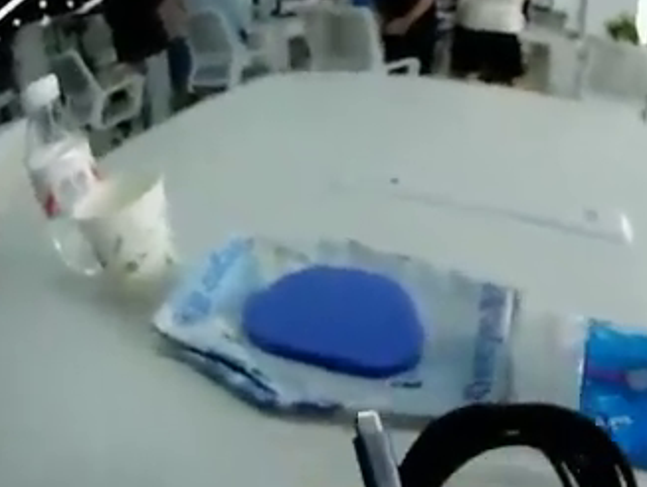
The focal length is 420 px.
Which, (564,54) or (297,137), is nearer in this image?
(297,137)

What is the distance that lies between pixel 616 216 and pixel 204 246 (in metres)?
0.384

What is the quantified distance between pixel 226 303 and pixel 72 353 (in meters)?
0.124

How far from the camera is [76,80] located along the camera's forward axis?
83.14 inches

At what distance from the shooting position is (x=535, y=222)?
336mm

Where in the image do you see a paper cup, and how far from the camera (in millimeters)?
[133,226], 256 millimeters

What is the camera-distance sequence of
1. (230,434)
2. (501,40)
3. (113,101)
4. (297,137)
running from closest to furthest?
1. (230,434)
2. (297,137)
3. (501,40)
4. (113,101)

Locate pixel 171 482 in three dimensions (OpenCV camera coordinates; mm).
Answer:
(-79, 109, 171)

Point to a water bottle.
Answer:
[58, 169]

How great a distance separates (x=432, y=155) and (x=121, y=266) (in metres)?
0.351

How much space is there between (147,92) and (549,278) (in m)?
2.751

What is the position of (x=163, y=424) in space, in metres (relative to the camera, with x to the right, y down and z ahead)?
(-0.090, 0.092, 0.200)

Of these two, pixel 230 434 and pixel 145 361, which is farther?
pixel 145 361

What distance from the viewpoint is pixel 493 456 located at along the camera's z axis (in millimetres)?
164

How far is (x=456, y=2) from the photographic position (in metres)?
2.076

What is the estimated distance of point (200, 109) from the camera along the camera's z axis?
77.9 centimetres

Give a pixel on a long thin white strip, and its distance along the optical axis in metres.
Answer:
(519, 212), 0.348 metres

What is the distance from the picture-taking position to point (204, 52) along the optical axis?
2.360 m

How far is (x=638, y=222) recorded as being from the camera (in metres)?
0.330

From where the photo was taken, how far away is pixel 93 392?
8.74 inches
